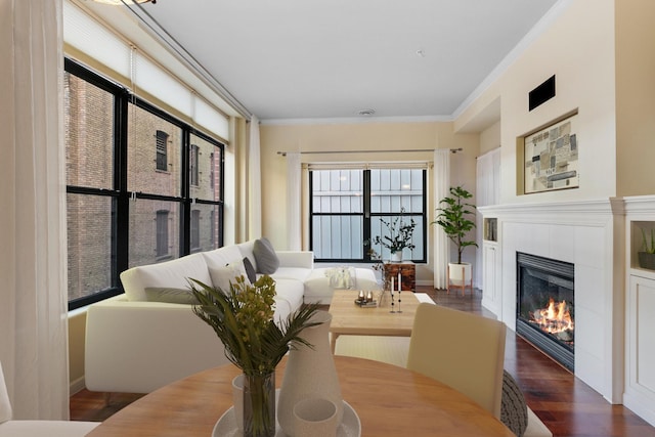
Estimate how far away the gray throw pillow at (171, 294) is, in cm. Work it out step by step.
Opposite edges: (145, 295), (196, 299)
Physical span ≈ 32.7 cm
Span in the image = √((196 − 145)² + (299 − 295)²) = 51 px
Focal length ≈ 340 px
Depth = focal length × physical span ÷ span in the image = 340 × 32.7 ÷ 51 = 218.0 cm
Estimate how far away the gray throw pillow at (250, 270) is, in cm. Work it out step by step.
Opposite edges: (245, 256), (254, 282)
Physical span ≈ 29.3 cm
Span in the image = √((254 − 245)² + (282 − 256)²) = 28 px
Depth = focal length × physical span ÷ span in the image = 340 × 29.3 ÷ 28 = 355.8 cm
